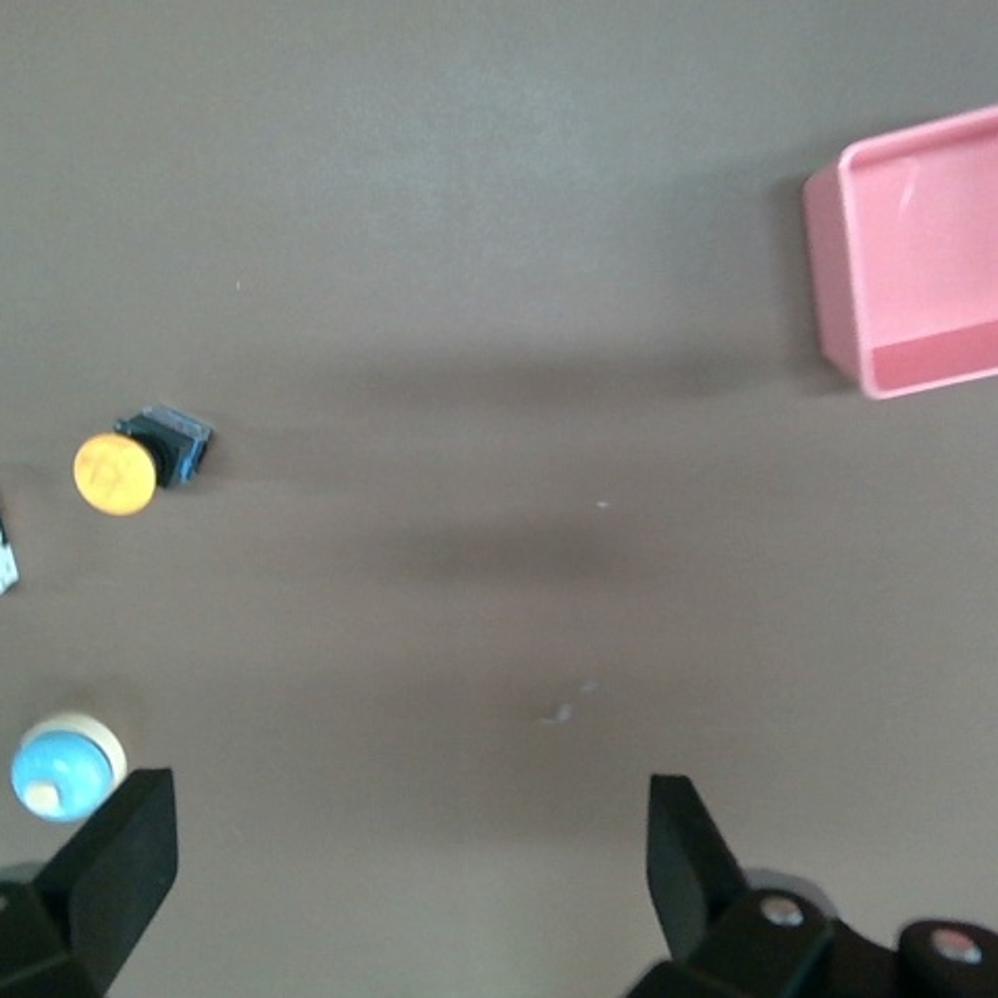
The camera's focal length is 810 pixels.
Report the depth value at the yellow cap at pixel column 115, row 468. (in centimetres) 37.9 cm, roughly.
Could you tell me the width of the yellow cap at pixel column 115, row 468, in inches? Somewhere near 1.5 in.
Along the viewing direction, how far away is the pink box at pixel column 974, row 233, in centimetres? Its depth is about 39.8 cm.
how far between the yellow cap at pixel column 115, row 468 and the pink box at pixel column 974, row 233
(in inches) Estimated: 17.2 in.
